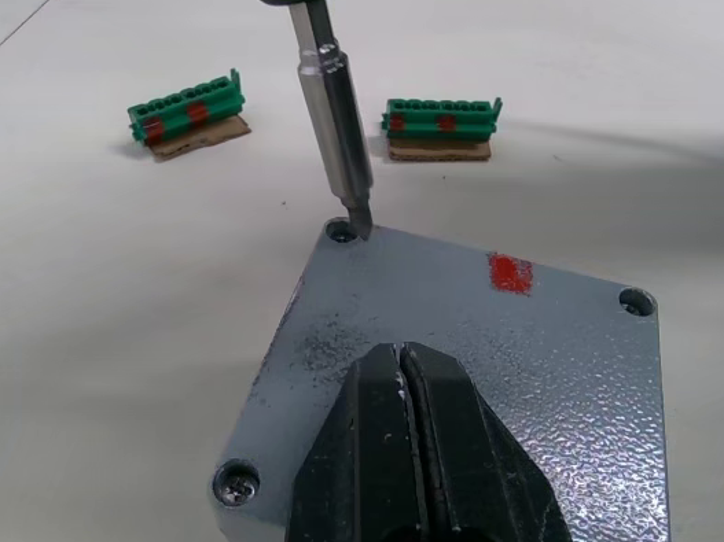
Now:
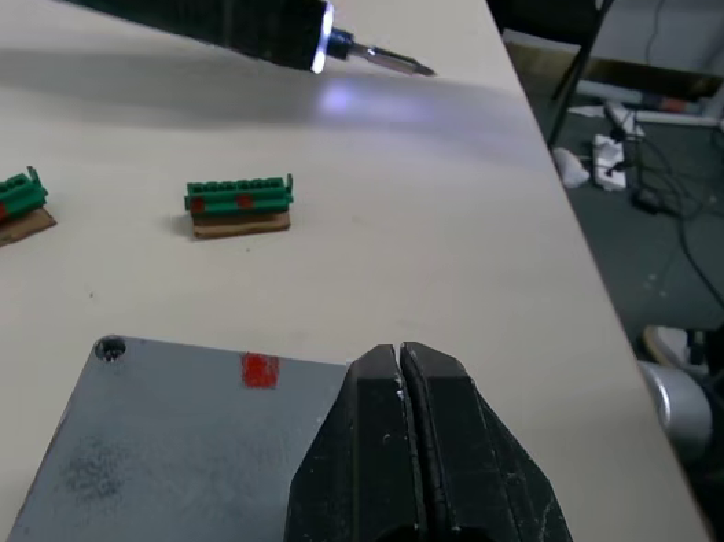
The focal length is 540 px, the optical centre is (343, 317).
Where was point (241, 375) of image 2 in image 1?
[489, 275]
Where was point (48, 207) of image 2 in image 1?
[243, 115]
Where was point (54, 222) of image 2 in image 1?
[248, 130]
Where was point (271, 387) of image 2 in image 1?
[524, 292]
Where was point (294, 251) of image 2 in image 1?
[494, 183]
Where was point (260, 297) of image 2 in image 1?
[458, 225]
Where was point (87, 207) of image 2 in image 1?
[280, 119]
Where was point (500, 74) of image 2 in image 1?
out of view
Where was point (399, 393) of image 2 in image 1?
on the gripper
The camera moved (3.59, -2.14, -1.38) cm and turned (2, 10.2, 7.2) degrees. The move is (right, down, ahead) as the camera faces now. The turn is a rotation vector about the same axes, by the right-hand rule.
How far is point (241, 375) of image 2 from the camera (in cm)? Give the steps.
Match in image 1: (489, 275)
Lens distortion: small
Without the rotation = (489, 275) rotated by (-2, -10.2, -7.2) degrees = (385, 283)
Disparity in x = 385 − 241 = 144 px
Pixels from centre = 385 − 343 = 42 px
Depth = (focal length × move right − pixels from centre × move ahead) ÷ disparity = (540 × 3.59 − 42 × (-1.38)) ÷ 144 = (1938.6 − (-57.96)) ÷ 144 = 1996.56 ÷ 144 = 13.9 cm
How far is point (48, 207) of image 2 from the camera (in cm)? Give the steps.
Match in image 1: (243, 115)
Lens distortion: small
Without the rotation = (243, 115) rotated by (-2, -10.2, -7.2) degrees = (116, 147)
Disparity in x = 116 − 48 = 68 px
Pixels from centre = 116 − 343 = -227 px
Depth = (focal length × move right − pixels from centre × move ahead) ÷ disparity = (540 × 3.59 − (-227) × (-1.38)) ÷ 68 = (1938.6 − 313.26) ÷ 68 = 1625.34 ÷ 68 = 23.9 cm
